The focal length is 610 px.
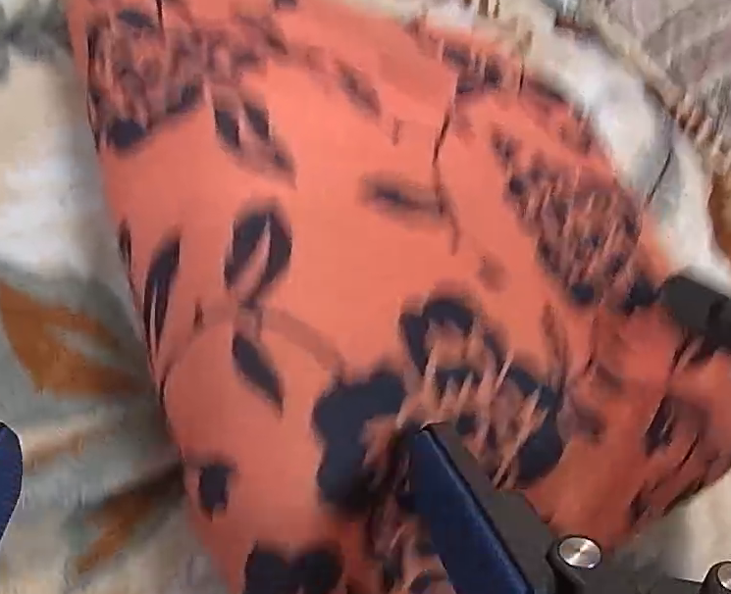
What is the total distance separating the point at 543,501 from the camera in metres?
0.148

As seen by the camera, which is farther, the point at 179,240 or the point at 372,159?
the point at 372,159

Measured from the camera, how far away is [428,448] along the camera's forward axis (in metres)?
0.110

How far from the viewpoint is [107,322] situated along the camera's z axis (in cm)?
16.6

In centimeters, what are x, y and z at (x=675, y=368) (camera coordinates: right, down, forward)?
(11.7, 2.6, 20.2)

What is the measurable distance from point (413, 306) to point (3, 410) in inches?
4.31

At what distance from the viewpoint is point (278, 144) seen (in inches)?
6.21

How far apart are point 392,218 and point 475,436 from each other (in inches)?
2.38

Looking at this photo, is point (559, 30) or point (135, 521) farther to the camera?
point (559, 30)

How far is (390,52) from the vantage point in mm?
234

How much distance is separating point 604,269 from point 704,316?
1.72 inches

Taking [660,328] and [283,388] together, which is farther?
[660,328]

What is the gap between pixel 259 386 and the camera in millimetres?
121

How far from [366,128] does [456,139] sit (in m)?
0.043

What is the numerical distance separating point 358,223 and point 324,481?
2.60 inches

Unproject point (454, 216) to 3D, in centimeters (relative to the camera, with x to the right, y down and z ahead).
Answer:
(2.7, -2.3, 17.5)

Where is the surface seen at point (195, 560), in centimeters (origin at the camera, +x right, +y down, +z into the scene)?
(-4.0, 6.9, 14.1)

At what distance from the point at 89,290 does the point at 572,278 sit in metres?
0.158

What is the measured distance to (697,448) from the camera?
0.618 feet

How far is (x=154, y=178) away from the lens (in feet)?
0.492

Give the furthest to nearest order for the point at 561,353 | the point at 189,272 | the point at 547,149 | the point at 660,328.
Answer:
the point at 547,149
the point at 660,328
the point at 561,353
the point at 189,272

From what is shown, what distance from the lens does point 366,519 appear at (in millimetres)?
117

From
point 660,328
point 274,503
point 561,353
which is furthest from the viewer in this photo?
point 660,328
